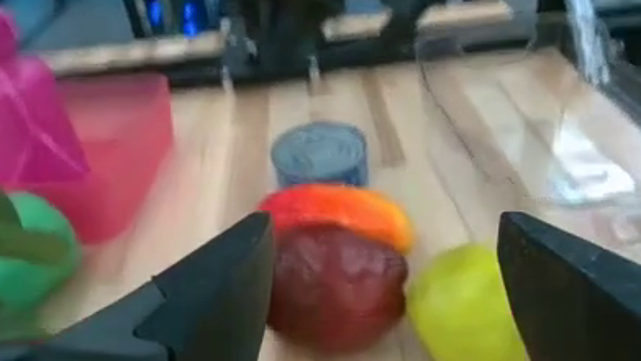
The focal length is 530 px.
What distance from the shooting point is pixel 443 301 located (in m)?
0.284

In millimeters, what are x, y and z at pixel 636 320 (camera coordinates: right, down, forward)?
(39, 17, 65)

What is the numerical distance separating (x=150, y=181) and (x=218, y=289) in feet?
1.500

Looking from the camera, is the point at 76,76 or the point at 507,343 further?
the point at 76,76

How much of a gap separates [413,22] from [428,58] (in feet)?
0.167

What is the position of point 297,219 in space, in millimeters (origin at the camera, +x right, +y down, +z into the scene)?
(-15, 26, 373)

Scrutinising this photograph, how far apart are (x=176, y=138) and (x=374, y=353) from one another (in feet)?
1.125

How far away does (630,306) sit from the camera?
0.066 meters

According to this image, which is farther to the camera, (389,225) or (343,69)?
(343,69)

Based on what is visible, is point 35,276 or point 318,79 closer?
point 35,276

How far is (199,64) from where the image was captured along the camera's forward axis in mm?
691

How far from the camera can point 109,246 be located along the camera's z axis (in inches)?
17.69

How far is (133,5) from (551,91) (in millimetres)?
2186

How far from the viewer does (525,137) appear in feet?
1.660

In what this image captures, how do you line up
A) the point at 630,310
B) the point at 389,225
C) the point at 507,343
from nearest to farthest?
the point at 630,310 → the point at 507,343 → the point at 389,225

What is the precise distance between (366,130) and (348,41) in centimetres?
18.6

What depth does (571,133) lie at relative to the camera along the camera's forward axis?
0.499 meters

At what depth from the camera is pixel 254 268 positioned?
0.090m

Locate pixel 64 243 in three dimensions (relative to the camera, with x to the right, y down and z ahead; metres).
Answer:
(-0.104, 0.025, 0.222)

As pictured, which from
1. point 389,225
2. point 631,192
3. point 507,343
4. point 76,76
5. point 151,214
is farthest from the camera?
point 76,76

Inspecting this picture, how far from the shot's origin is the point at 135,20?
2385 mm

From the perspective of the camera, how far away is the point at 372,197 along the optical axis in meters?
0.384

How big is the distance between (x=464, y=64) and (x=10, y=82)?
18.95 inches
